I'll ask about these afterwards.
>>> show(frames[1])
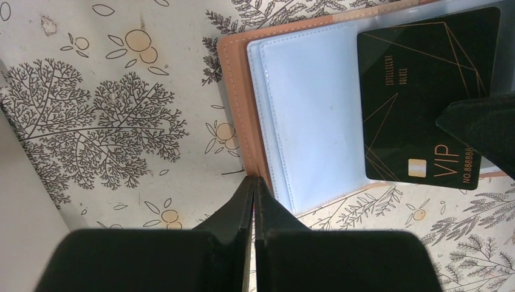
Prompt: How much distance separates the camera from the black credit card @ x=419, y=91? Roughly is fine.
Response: 13cm

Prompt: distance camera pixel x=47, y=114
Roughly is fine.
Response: 13cm

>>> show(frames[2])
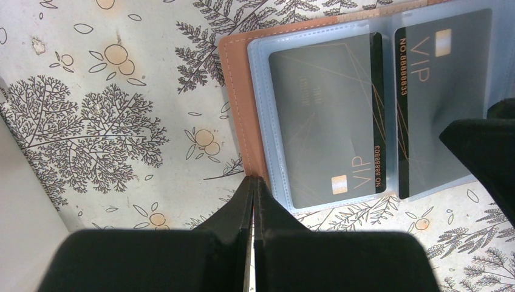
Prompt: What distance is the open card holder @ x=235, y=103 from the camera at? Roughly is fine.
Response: 13cm

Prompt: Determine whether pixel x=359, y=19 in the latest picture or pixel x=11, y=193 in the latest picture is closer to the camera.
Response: pixel x=359, y=19 in the latest picture

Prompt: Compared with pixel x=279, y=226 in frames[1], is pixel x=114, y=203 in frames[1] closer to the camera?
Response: no

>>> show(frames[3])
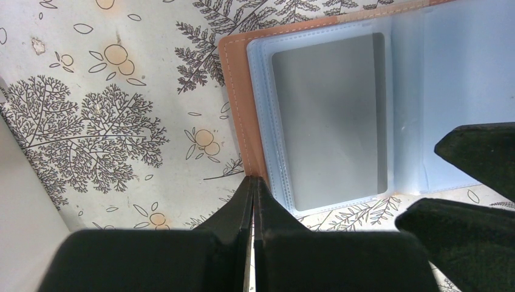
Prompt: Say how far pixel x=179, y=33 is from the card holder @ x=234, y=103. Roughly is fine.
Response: 4cm

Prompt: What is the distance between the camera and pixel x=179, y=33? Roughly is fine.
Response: 13cm

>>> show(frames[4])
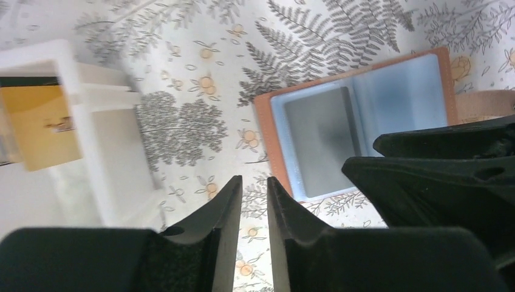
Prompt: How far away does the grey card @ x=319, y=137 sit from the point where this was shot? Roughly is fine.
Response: 22cm

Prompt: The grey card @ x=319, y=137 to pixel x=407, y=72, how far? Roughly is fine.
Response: 8cm

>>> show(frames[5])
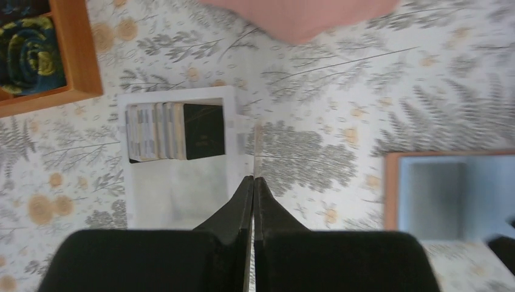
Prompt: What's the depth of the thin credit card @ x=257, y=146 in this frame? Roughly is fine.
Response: 32cm

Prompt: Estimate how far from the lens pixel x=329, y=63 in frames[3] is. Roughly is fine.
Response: 12cm

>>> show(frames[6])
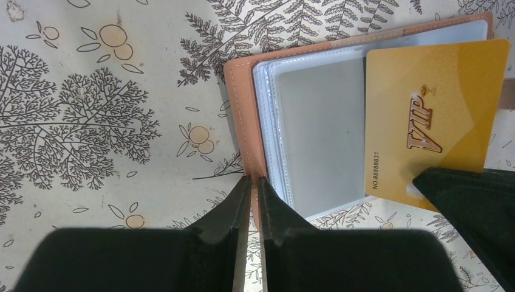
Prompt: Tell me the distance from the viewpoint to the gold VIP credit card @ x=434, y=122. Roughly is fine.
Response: 12cm

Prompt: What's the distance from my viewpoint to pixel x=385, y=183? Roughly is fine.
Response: 15cm

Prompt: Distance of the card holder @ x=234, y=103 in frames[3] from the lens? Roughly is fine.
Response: 13cm

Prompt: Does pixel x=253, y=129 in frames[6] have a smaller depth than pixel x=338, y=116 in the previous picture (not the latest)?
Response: yes

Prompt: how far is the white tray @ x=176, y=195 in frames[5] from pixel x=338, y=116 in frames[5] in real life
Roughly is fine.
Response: 22cm

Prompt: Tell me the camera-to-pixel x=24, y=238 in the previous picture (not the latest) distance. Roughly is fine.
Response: 39cm

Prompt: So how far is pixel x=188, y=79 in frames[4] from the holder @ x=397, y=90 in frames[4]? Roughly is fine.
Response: 17cm

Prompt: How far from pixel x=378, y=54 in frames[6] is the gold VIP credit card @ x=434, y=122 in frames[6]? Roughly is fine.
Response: 4cm

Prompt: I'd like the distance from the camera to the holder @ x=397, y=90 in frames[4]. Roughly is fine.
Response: 21cm

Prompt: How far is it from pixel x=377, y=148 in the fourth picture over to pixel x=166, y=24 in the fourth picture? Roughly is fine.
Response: 20cm

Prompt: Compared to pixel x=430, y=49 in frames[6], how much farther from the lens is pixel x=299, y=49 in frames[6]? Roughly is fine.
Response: 2cm

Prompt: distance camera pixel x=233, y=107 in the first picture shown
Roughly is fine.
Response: 13cm

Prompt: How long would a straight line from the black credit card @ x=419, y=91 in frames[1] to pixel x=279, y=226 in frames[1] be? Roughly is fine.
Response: 10cm

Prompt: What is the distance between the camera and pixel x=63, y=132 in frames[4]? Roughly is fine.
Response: 18cm

